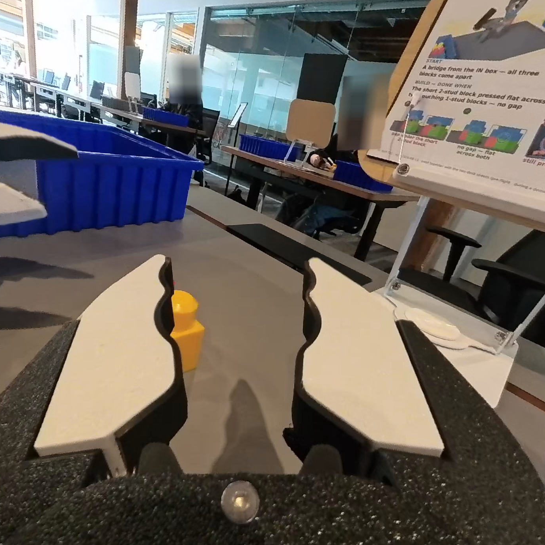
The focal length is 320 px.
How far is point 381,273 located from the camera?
56.1cm

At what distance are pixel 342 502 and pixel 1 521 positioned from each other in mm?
53

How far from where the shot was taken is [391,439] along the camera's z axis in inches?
2.46

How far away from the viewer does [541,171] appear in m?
0.32

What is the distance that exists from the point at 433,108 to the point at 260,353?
0.33 metres

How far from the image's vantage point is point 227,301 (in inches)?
13.41

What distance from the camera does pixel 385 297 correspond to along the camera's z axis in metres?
0.46

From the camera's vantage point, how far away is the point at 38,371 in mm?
68

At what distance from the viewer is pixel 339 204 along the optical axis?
1.82 m

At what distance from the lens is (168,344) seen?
79mm

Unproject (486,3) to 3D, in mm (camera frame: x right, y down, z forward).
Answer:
(216, -275, 362)

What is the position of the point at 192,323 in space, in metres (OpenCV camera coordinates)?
(-0.058, 0.037, 0.218)

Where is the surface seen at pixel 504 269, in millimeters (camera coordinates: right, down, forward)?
(700, -3, 1055)

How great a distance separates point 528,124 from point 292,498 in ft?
1.32

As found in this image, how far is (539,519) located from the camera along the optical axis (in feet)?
0.17

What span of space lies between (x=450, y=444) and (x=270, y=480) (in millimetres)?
36
